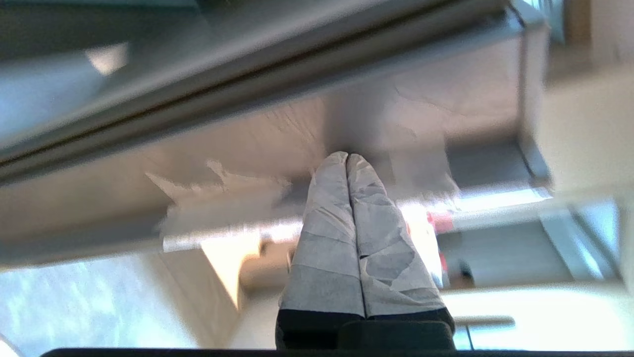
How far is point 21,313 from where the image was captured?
2.966 ft

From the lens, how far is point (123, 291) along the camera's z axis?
46.45 inches

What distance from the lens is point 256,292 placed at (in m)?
1.95

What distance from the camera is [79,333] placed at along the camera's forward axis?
40.04 inches

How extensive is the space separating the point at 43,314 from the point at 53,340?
84 mm

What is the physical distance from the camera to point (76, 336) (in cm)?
100.6

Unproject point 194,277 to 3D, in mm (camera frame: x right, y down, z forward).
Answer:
(-572, 446, 1514)

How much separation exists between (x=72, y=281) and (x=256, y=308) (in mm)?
1063

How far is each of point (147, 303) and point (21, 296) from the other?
0.41 metres

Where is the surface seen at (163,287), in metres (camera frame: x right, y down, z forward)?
(-0.639, 0.437, 1.340)

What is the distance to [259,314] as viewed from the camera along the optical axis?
1.89 m

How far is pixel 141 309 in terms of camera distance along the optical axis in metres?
1.23

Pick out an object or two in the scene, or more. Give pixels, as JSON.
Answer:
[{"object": "torn white tape patches", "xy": [223, 193]}]

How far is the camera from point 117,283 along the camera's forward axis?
116.7 cm
